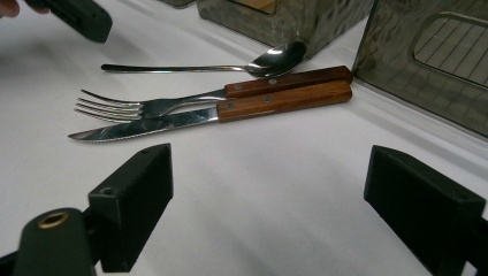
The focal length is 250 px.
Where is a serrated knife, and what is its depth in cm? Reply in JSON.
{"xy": [322, 94], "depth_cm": 17.4}
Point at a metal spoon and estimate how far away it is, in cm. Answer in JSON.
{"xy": [280, 60], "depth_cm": 19.7}
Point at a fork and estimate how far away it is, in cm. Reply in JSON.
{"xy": [117, 112], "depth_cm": 19.2}
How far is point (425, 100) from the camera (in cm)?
16.7
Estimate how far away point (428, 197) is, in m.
0.07
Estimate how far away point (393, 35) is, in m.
0.16
